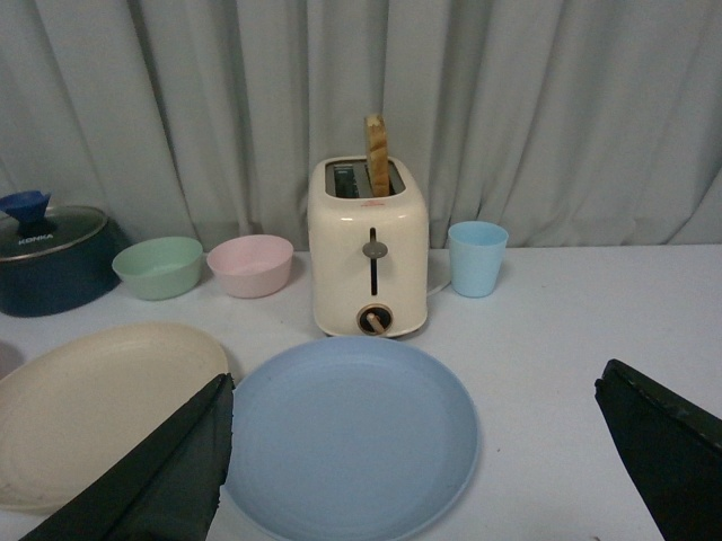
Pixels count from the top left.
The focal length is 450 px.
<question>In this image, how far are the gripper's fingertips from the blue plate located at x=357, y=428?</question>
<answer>33.2 cm</answer>
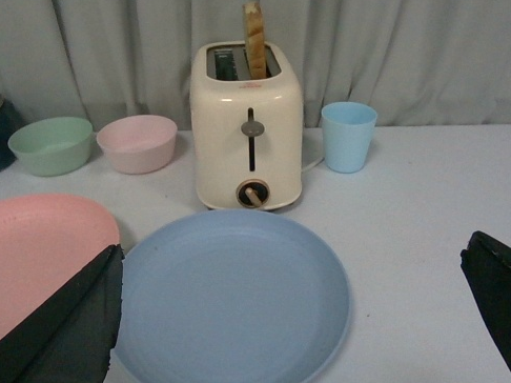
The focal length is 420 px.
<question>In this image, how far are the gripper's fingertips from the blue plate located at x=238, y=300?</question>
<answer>32.9 cm</answer>
